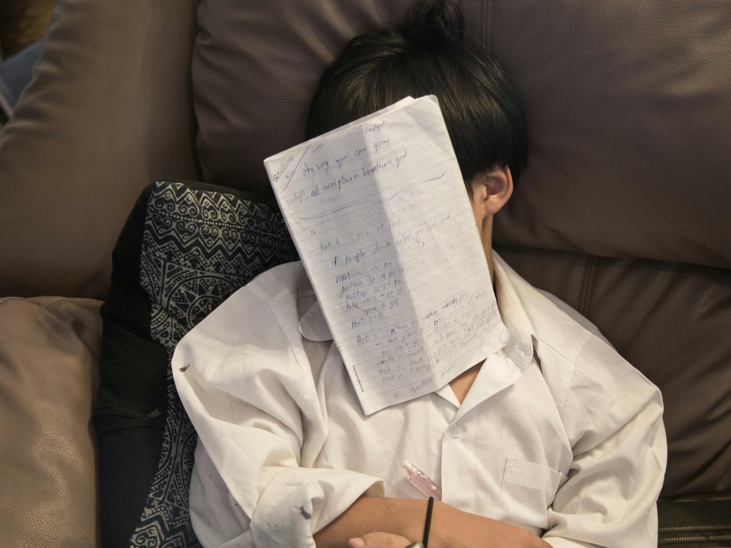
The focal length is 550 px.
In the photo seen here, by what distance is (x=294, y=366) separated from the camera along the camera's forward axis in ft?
2.23

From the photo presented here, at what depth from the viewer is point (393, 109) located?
1.84ft

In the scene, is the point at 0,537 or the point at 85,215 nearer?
the point at 0,537

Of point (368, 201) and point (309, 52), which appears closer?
point (368, 201)

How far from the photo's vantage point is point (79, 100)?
2.76 feet

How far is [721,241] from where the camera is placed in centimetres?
69

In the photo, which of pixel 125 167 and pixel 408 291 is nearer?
pixel 408 291

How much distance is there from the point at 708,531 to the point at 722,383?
20cm

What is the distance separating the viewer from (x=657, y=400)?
27.9 inches

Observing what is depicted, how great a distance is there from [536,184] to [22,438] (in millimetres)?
730

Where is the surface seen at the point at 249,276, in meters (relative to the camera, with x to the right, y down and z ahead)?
(-0.16, 0.00, 0.78)

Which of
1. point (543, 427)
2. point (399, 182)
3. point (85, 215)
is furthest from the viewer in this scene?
point (85, 215)

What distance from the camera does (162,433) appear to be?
0.70 meters

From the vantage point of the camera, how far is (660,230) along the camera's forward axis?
71 centimetres

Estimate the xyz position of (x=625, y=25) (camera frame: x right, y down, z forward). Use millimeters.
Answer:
(313, -300, 656)

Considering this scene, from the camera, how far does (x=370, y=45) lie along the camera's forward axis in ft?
2.36

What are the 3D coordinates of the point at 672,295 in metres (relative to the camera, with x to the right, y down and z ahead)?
(0.44, 0.03, 0.78)

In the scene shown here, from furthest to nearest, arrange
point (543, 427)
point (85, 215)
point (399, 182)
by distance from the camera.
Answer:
point (85, 215) → point (543, 427) → point (399, 182)

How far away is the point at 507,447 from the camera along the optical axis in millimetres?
695

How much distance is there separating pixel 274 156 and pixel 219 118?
1.02ft

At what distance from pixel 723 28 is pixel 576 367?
1.44ft

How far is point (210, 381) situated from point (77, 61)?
21.7 inches

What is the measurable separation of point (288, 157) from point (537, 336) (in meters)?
0.40
